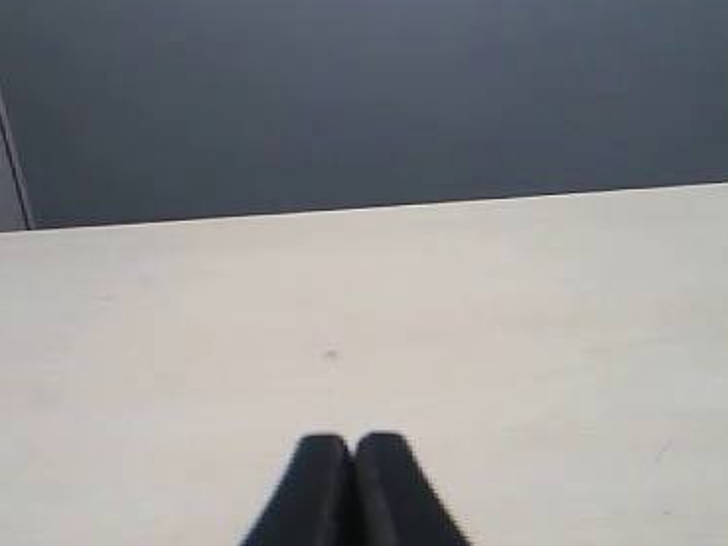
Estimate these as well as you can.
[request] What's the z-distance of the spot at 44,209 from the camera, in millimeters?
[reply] Close to 1001 mm.
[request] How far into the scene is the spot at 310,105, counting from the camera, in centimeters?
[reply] About 95.1 cm from the camera.
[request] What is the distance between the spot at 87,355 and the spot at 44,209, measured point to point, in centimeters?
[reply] I'd say 47.5 cm.
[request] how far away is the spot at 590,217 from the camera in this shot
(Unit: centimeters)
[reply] Looks like 70.5 cm.
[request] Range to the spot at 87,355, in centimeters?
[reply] About 57.1 cm.
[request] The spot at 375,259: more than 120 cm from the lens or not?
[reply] No
